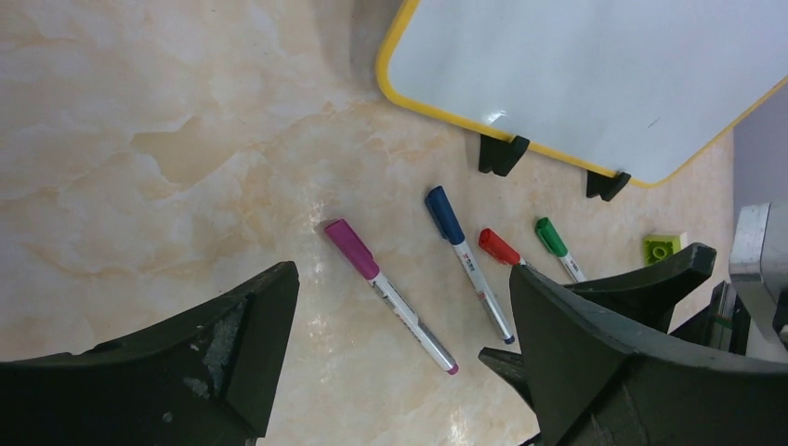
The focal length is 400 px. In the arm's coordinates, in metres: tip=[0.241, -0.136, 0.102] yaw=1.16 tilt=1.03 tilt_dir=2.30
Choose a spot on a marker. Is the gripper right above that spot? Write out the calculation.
Marker: pixel (340, 232)
Going straight down, the gripper lands at: (306, 260)
Offset right in the image: about 0.016 m
Offset up in the image: about 0.016 m
Image right, in the arm's axes = (cos(yaw), sin(yaw)) = (cos(1.16), sin(1.16)) = (0.399, 0.917)
Image up, in the arm's axes = (-sin(yaw), cos(yaw)) = (-0.917, 0.399)
Move = offset right * image right + offset up * image up = 0.016 * (0.399, 0.917) + 0.016 * (-0.917, 0.399) = (-0.008, 0.021) m
Target = tip + move = (0.241, -0.136) + (-0.008, 0.021) = (0.233, -0.115) m
Distance to move = sqrt((-0.008)^2 + 0.021^2) = 0.022 m
Lined up (within 0.02 m)? 0.022 >= 0.02, so no
